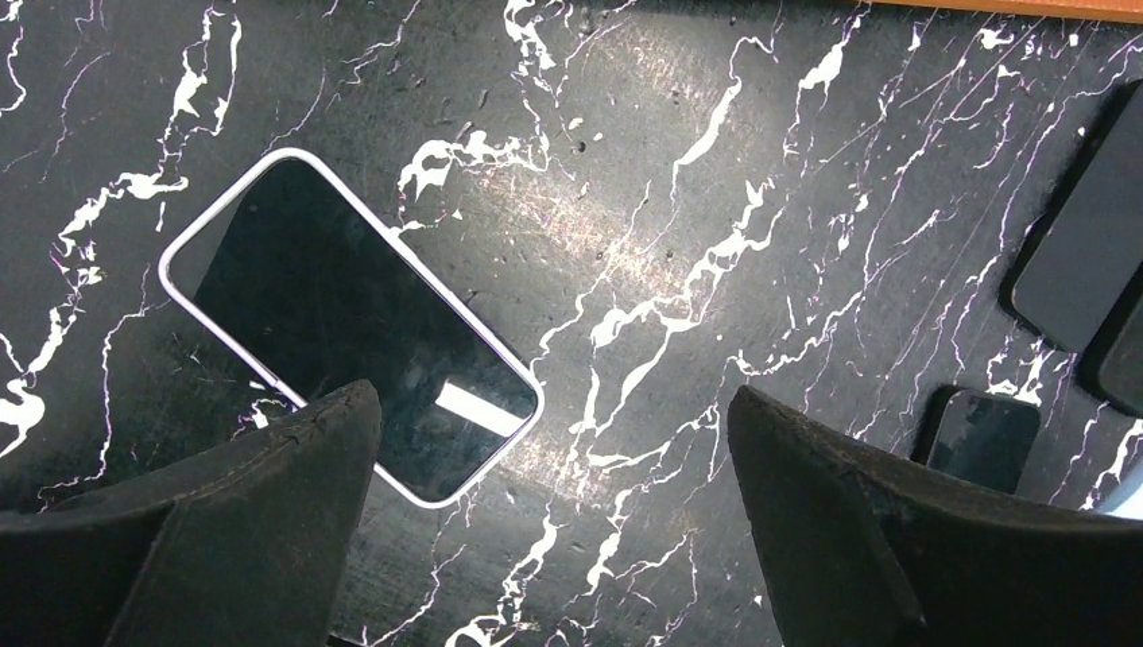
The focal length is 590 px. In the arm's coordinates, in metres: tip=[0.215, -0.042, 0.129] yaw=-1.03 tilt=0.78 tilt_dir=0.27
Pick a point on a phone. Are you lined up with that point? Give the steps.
Phone: at (299, 279)
Where the gripper would land, going straight down: (493, 339)
Error right in the picture ~ -0.075 m
Error up in the picture ~ 0.026 m
Picture right, in the arm's axes = (cos(yaw), sin(yaw)) = (cos(-1.03), sin(-1.03)) = (0.515, -0.857)
Picture up, in the arm's axes = (-sin(yaw), cos(yaw)) = (0.857, 0.515)
Move = error right * picture right + error up * picture up = -0.075 * (0.515, -0.857) + 0.026 * (0.857, 0.515) = (-0.016, 0.078) m
Goal = tip + move = (0.215, -0.042) + (-0.016, 0.078) = (0.199, 0.036) m
Length of the move = sqrt((-0.016)**2 + 0.078**2) = 0.080 m
Lined up (within 0.02 m)? 0.080 >= 0.02, so no
